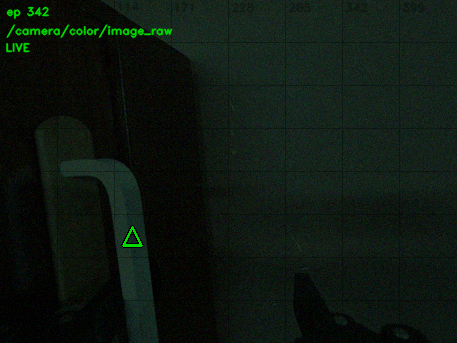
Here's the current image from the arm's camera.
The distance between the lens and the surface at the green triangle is 120 millimeters.
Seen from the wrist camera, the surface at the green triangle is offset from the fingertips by 32 millimeters left.
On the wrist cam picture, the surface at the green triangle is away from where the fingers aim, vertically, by 39 millimeters up.
